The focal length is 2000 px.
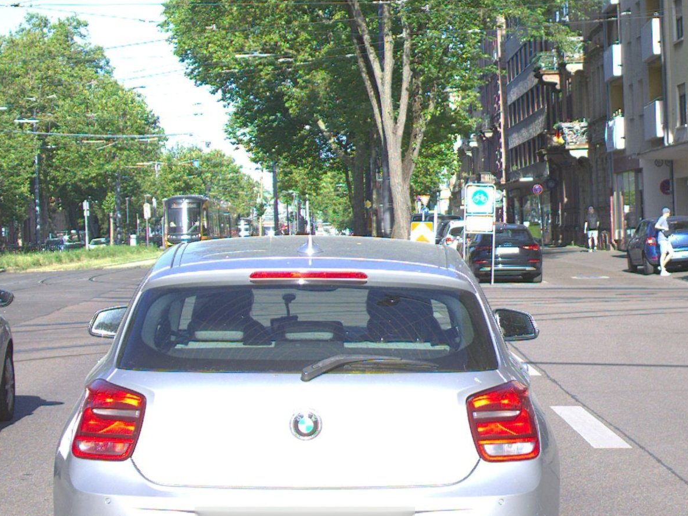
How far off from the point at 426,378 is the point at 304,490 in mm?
706

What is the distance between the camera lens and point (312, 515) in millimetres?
6132

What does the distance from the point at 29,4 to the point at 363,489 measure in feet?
95.5

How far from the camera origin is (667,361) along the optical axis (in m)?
20.7

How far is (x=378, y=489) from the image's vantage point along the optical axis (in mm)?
6613

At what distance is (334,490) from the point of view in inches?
259

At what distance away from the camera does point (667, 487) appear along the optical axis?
1116cm

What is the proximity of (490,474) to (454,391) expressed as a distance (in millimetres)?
385

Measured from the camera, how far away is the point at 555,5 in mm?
57359

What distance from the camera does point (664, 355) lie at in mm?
21329

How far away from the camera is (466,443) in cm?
622

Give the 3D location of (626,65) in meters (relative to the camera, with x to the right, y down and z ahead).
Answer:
(11.11, -7.52, 78.50)

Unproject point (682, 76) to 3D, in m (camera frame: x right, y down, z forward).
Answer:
(11.30, -6.03, 66.48)

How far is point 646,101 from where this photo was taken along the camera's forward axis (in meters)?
75.5

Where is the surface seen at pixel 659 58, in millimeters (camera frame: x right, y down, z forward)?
(11429, -7192, 72275)

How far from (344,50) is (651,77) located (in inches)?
454

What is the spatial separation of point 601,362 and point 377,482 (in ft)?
46.2
